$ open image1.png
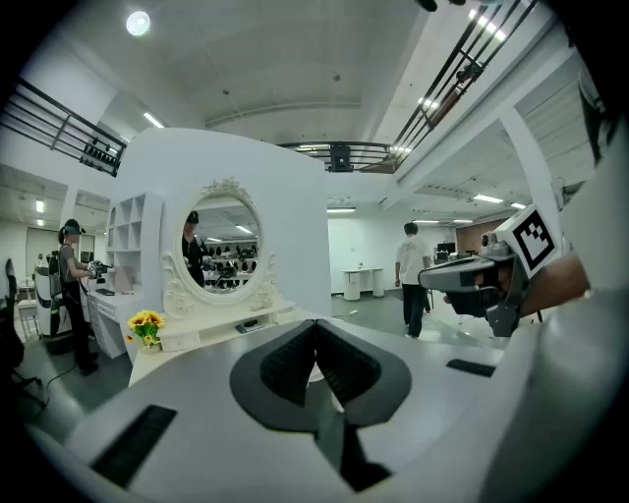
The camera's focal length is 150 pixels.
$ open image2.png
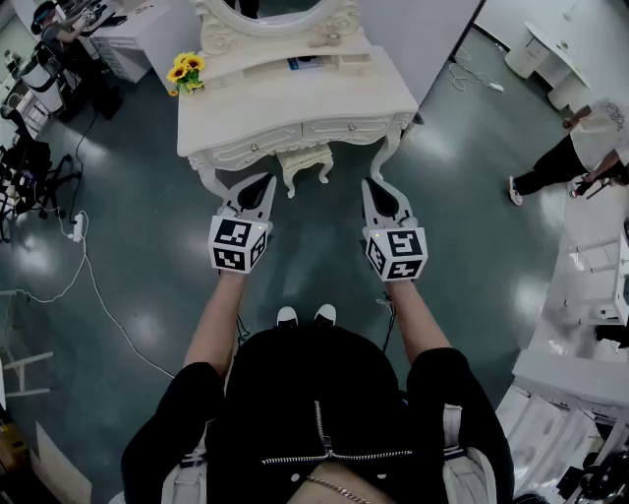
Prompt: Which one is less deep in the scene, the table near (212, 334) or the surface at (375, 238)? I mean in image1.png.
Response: The table near (212, 334)

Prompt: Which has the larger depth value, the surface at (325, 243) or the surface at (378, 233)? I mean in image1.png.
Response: The surface at (378, 233)

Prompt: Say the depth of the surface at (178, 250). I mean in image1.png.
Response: 0.54 metres

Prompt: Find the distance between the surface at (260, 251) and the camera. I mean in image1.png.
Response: 0.90 metres

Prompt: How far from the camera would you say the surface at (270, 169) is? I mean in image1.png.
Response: 1.24 metres

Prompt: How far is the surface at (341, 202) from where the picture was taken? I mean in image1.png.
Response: 4.07 metres

